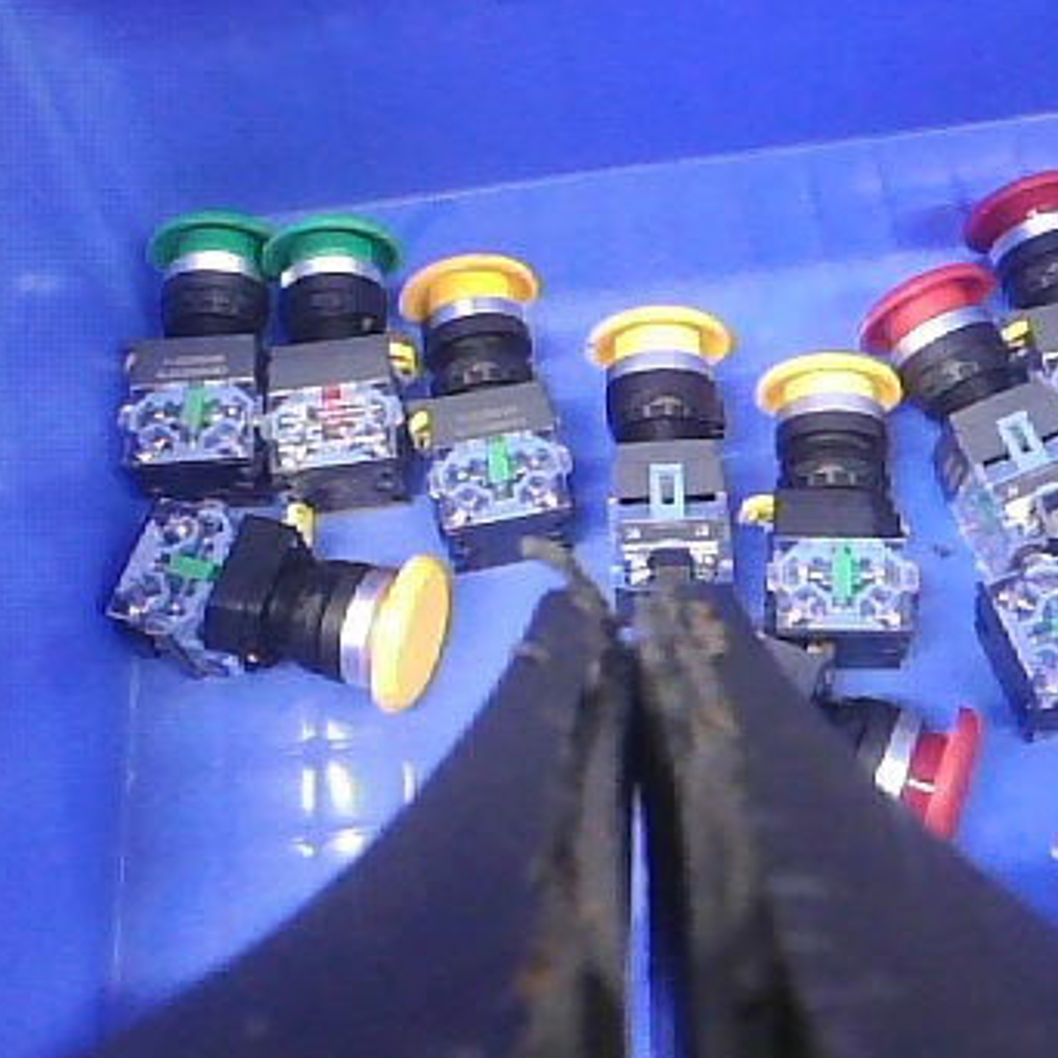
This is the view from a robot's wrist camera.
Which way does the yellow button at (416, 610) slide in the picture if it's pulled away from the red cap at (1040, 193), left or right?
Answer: left
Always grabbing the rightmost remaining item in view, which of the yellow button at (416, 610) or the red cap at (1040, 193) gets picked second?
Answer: the yellow button
